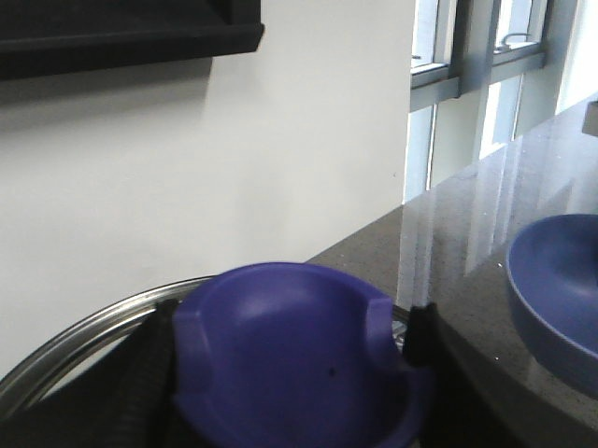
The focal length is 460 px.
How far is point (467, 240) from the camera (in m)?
0.683
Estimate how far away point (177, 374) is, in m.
0.102
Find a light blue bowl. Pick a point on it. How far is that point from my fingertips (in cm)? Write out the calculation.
Where the fingertips would meet: at (297, 336), depth ≈ 11.6 cm
Light blue bowl: at (553, 254), depth ≈ 34.7 cm
Ahead = object depth - fingertip depth = 34.7 - 11.6 = 23.1 cm
Right of the fingertips ≈ 19.0 cm
Down from the fingertips ≈ 0.3 cm
Distance = sqrt(ahead^2 + right^2 + down^2) = sqrt(23.1^2 + 19.0^2 + 0.3^2) = 29.9 cm
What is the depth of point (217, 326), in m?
0.110
